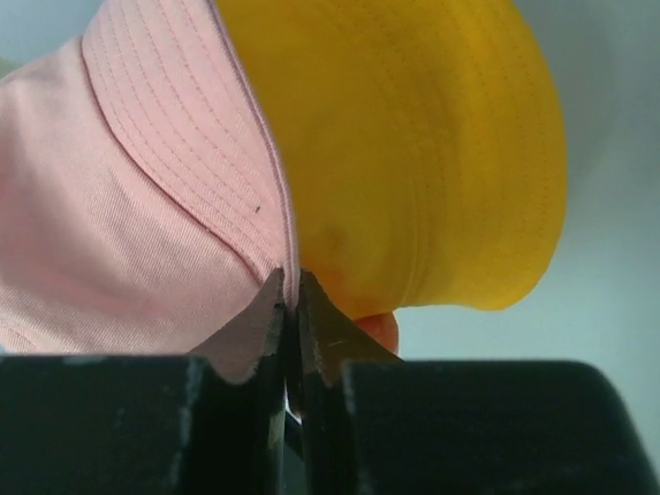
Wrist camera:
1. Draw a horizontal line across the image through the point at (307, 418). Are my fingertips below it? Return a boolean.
False
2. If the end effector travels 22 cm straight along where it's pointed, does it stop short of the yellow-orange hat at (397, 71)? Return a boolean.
False
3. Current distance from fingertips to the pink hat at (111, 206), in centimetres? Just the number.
7.0
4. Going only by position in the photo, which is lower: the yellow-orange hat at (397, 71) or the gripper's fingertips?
The gripper's fingertips
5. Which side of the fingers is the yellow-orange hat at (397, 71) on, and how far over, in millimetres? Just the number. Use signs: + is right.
45
